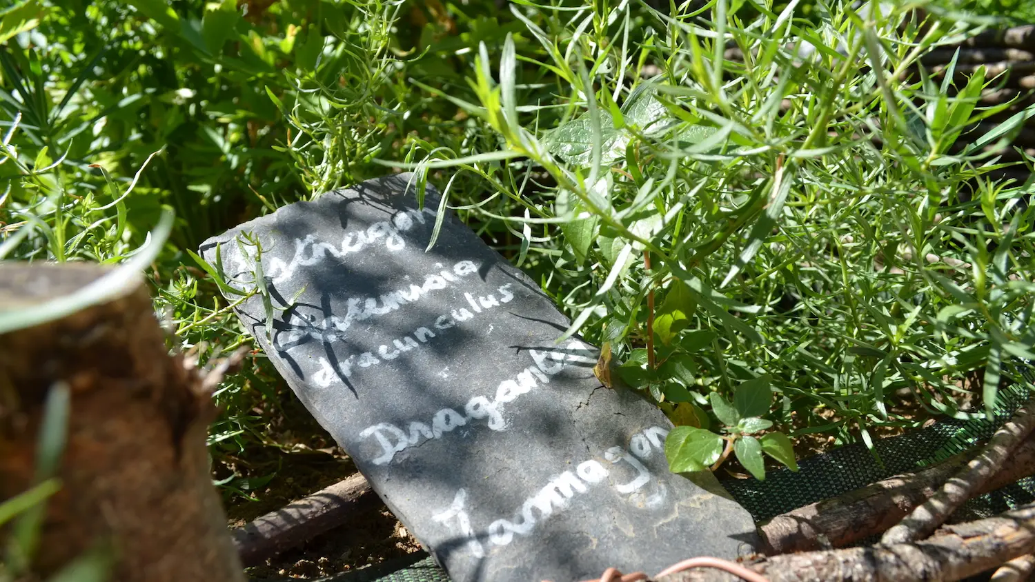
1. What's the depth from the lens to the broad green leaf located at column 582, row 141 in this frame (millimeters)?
542 mm
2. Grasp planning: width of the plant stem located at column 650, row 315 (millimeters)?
3 mm
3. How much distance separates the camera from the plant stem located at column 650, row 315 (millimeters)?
566 mm
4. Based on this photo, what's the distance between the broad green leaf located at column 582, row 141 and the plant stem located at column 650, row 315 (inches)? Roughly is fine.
4 in
